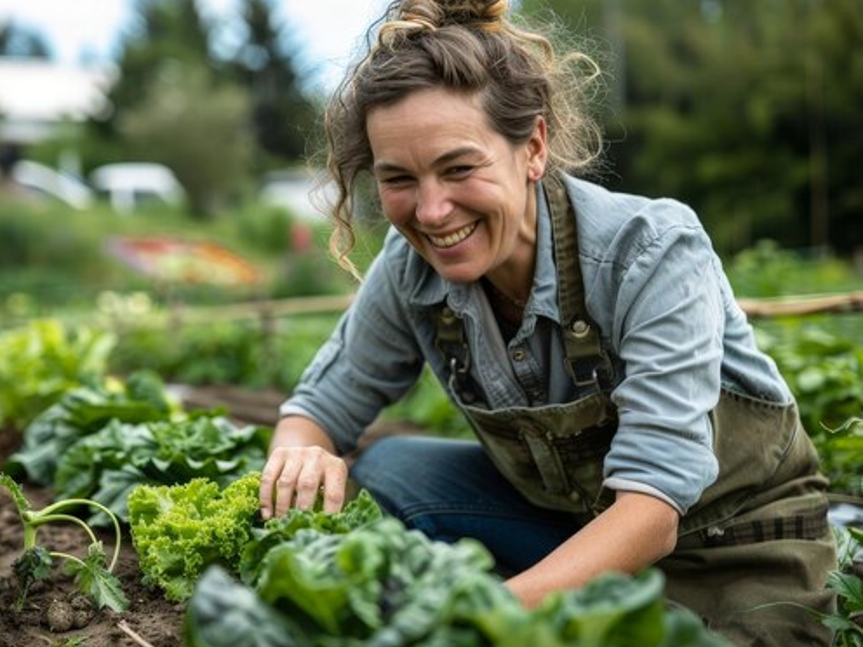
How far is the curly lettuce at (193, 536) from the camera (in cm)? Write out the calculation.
Endpoints: (128, 518), (259, 518)
Real size: about 29.1 cm
Size in the image = 259 - 128 = 131 px
Focal length: about 1050 px
Distance = focal length * real size / size in the image = 1050 * 29.1 / 131 = 233.2 cm
